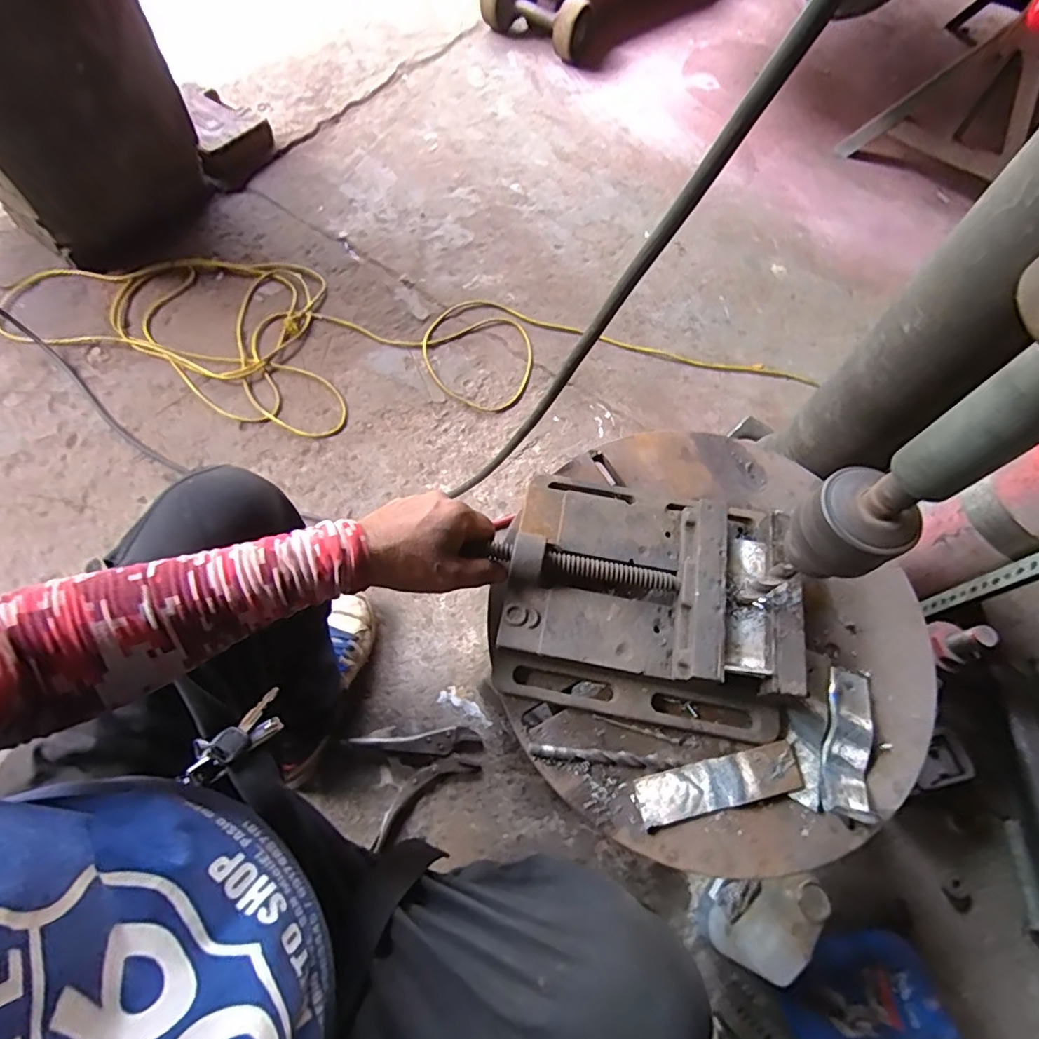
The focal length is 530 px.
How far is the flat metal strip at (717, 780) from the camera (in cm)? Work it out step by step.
Edge pixels: (635, 806), (797, 763)
Real span across the view ≈ 13.2 cm
Apparent span = √((797 - 635)² + (806 - 763)²) = 168 px
Depth = focal length × real span / apparent span = 530 × 13.2 / 168 = 41.6 cm
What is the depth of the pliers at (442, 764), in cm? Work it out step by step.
Edge pixels: (475, 731), (373, 851)
Real span across the view ≈ 22.8 cm
Apparent span = √((475 - 373)² + (851 - 731)²) = 157 px
Depth = focal length × real span / apparent span = 530 × 22.8 / 157 = 77.0 cm
